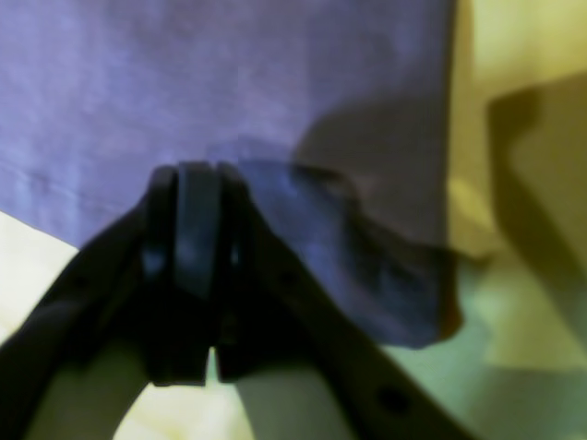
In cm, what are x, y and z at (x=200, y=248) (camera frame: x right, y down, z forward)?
(-1.6, 0.5, 8.6)

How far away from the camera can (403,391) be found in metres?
0.07

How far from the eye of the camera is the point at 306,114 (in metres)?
0.12

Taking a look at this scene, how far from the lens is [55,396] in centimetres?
6.0

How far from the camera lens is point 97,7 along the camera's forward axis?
0.13 m

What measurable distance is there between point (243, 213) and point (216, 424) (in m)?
0.08

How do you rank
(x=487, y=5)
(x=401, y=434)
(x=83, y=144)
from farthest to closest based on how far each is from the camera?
(x=83, y=144), (x=487, y=5), (x=401, y=434)

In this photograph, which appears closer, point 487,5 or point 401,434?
point 401,434

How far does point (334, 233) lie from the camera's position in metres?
0.13

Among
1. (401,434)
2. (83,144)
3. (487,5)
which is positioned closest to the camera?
(401,434)

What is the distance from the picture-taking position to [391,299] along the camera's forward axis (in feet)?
0.42

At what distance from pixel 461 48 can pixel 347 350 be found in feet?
0.23

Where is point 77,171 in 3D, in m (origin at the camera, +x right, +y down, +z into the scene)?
(-0.069, -0.016, 0.150)

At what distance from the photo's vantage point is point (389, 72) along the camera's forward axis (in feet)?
0.38

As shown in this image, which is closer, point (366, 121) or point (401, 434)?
point (401, 434)

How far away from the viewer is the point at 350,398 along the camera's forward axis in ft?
0.21

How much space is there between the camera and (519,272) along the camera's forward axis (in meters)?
0.12

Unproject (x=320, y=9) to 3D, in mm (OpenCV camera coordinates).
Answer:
(5, -48, 116)

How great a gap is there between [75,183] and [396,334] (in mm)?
104

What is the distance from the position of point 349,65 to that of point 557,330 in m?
0.07

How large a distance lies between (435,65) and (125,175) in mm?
87

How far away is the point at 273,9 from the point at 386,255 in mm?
64
